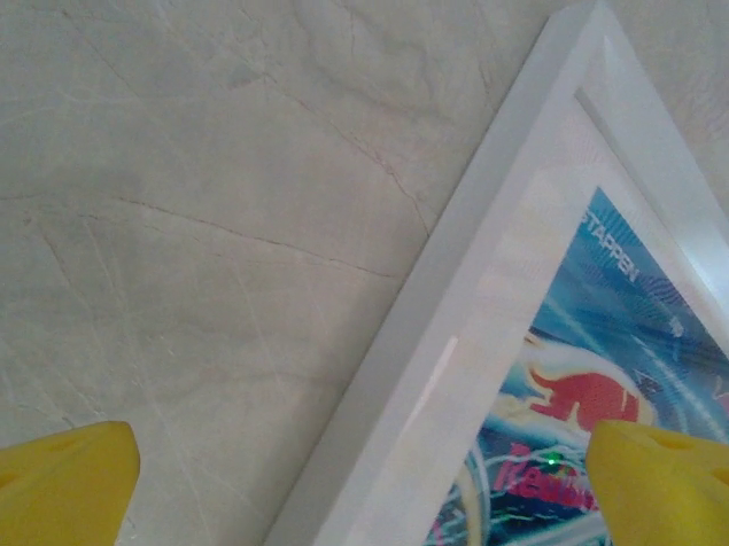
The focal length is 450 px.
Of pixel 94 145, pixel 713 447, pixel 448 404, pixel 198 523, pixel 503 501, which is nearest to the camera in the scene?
pixel 713 447

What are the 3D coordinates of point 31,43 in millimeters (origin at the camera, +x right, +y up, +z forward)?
(-84, 58, 112)

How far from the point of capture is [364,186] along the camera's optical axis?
0.167 metres

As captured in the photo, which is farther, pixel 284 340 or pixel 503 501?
pixel 503 501

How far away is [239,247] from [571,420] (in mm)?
201

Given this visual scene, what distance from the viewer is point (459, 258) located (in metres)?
0.169

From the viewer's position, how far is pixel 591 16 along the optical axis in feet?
0.625

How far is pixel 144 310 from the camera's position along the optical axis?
0.435 ft

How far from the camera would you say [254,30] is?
0.140 m

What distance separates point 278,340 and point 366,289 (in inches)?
1.53

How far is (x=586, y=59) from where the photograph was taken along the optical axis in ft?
0.637

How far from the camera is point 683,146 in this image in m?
0.260

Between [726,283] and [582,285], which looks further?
[726,283]

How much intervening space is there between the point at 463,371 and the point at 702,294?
21.5 centimetres

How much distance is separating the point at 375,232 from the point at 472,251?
1.47 inches

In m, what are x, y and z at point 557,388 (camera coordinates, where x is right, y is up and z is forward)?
(0.101, -0.060, 0.235)

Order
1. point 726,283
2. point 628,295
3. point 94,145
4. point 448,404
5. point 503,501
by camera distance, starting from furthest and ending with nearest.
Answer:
point 726,283 → point 628,295 → point 503,501 → point 448,404 → point 94,145

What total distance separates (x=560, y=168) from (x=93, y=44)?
200 millimetres

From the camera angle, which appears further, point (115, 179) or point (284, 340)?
point (284, 340)

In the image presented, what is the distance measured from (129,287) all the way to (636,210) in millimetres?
261

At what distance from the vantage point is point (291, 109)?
0.149 meters

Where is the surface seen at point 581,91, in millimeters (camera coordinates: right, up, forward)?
(108, 90, 223)

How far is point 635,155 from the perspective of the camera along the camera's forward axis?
0.820ft
